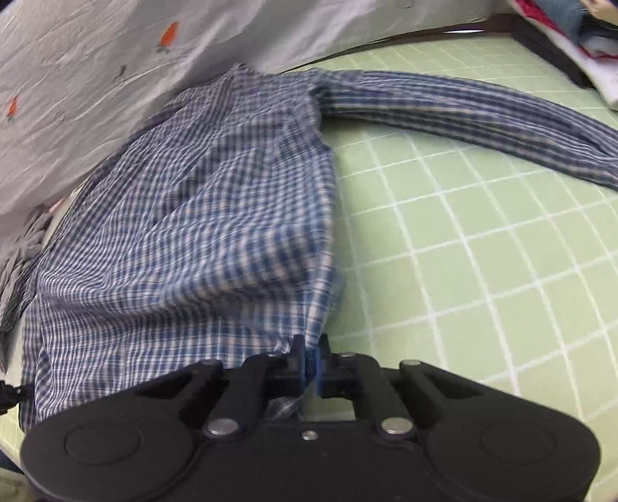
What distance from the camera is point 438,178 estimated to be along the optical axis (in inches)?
6.63

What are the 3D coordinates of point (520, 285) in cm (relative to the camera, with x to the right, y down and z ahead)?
(9.8, 1.5, 11.4)

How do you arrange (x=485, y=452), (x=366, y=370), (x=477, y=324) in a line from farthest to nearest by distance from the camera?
(x=477, y=324) > (x=366, y=370) > (x=485, y=452)

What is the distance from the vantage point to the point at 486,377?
98mm

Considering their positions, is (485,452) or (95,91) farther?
(95,91)

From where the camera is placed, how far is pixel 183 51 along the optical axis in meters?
0.442

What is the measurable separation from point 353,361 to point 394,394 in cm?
2.7

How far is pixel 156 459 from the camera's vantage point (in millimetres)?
40

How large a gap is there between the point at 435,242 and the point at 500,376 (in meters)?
0.073

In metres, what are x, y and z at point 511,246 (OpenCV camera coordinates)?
(0.102, -0.004, 0.126)

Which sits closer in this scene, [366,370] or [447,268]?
[366,370]

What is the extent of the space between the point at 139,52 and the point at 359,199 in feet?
1.865

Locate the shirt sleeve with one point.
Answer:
(486, 111)

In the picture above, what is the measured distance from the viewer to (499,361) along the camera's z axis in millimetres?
99

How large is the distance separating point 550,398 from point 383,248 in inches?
4.36

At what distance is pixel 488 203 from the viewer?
145 mm

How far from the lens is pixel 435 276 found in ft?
0.435

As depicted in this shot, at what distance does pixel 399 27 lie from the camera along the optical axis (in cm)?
40.0
